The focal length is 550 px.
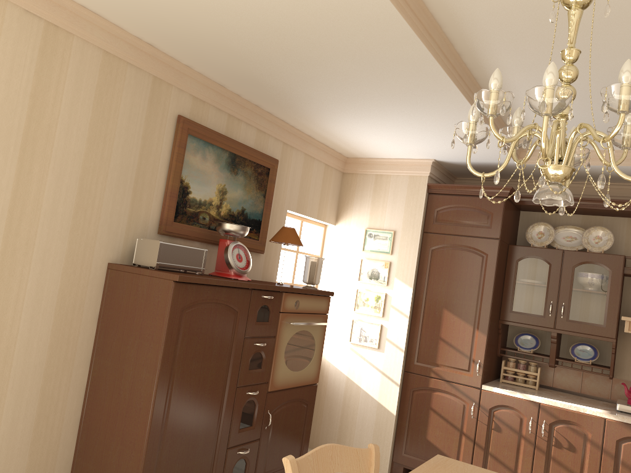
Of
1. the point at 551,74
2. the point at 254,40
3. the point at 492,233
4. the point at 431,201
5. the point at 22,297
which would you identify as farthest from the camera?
the point at 431,201

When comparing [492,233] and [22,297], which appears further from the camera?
[492,233]

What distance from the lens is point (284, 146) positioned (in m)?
4.02

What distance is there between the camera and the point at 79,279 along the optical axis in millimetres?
2667

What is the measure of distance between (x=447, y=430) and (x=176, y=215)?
2.56 m

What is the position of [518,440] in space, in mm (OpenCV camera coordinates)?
(1424, 1433, 3832)

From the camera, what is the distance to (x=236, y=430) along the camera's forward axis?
10.0 ft

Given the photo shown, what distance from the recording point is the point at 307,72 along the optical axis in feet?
9.55

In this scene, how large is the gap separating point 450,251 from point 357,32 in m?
2.33

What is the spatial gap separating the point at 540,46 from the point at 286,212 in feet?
7.14

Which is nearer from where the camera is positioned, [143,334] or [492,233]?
[143,334]

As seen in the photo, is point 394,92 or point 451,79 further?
point 394,92

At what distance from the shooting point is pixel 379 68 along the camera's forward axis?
2.71m

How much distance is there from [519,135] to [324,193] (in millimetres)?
3216

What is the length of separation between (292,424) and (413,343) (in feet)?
4.11

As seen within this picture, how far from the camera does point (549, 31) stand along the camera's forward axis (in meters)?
2.30

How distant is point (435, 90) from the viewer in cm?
288

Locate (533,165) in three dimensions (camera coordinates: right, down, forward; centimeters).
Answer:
(164, -53, 411)

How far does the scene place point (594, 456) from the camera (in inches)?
141

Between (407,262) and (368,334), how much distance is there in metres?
0.67

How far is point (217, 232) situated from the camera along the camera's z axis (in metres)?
3.43

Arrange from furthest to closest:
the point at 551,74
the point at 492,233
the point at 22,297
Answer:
the point at 492,233, the point at 22,297, the point at 551,74

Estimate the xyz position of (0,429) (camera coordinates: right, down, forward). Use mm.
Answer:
(-1384, 848, 2399)
